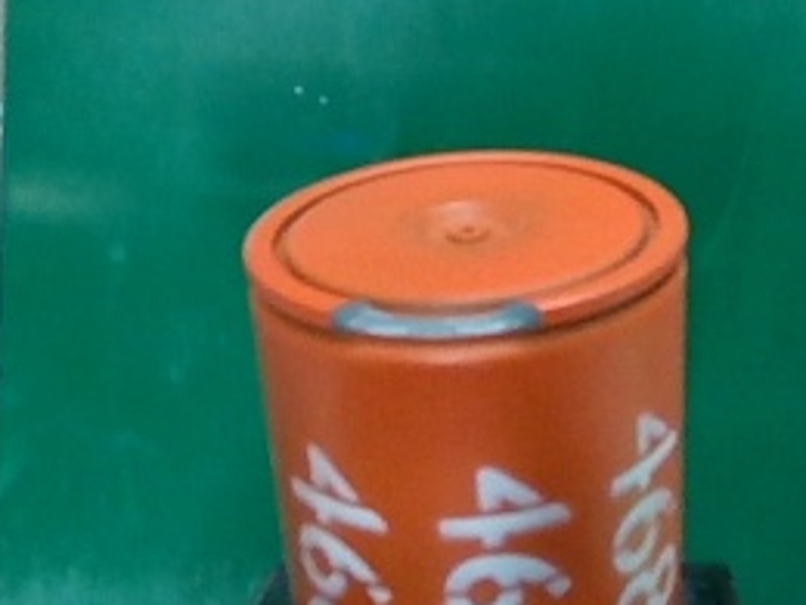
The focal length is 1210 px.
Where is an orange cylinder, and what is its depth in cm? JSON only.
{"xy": [466, 318], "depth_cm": 11.1}
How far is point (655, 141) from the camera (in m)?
0.20
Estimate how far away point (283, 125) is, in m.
0.20
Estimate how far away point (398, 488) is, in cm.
11.5
